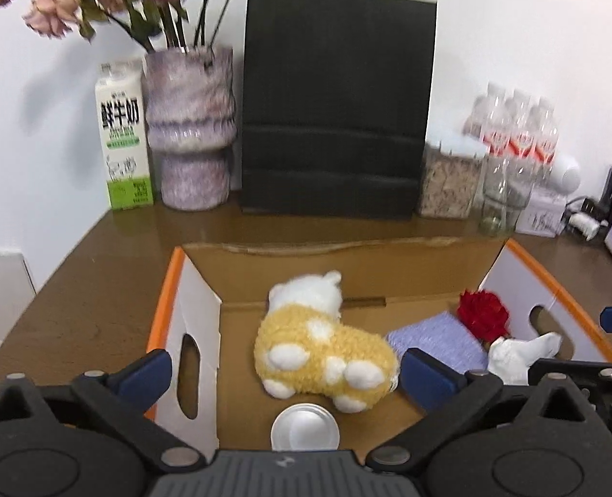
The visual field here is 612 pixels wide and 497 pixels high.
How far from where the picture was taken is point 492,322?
0.295 metres

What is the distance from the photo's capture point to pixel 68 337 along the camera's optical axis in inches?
11.05

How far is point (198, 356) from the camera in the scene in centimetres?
24.3

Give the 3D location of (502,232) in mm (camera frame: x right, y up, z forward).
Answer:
(316, 28, 518)

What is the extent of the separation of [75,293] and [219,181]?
0.270 m

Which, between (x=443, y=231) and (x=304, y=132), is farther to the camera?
(x=443, y=231)

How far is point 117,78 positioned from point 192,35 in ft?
0.426

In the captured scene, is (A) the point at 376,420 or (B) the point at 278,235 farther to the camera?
(B) the point at 278,235

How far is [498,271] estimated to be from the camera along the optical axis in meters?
0.347

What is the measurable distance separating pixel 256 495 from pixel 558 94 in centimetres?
78.4

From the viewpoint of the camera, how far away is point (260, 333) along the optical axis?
242 mm

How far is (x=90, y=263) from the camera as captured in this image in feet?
1.272

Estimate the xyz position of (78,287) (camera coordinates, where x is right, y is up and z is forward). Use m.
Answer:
(-0.255, -0.042, 0.347)

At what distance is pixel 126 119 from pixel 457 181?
0.506m

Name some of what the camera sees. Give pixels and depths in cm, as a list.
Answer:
- yellow-and-white plush toy (323, 354): 22.8 cm
- white cup (305, 427): 19.8 cm

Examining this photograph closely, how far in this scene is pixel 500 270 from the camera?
344mm

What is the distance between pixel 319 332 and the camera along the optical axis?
0.236 m

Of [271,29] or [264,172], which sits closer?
[271,29]
